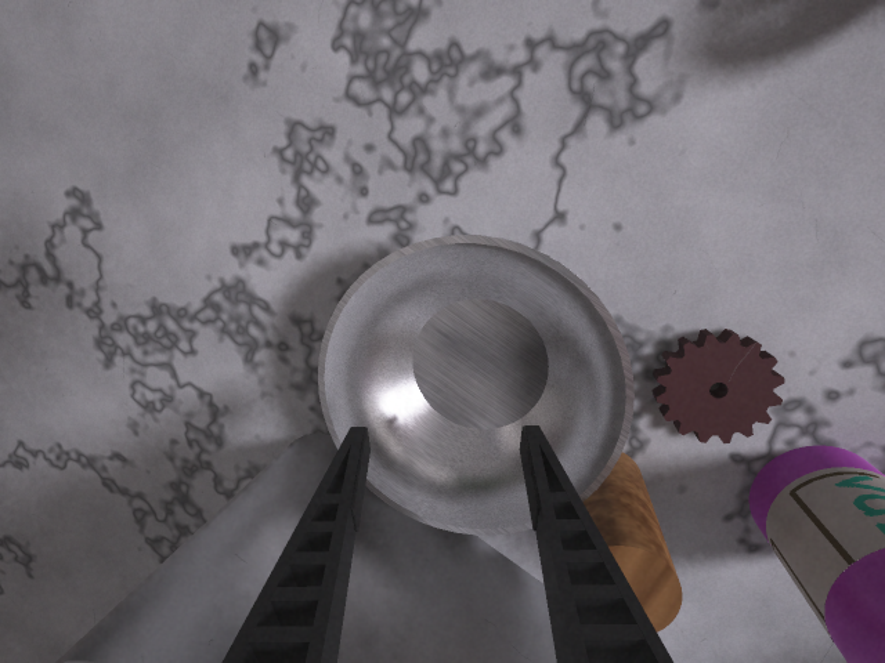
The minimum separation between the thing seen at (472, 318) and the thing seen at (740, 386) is 0.018 meters.
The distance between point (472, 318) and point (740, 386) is 0.093 meters.
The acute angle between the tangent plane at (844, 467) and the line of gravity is 1°.
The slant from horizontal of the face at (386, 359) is 37°.
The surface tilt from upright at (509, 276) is 50°.
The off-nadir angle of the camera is 18°.
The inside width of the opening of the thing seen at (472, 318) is 0.096 meters.
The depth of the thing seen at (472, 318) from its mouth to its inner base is 0.031 meters.
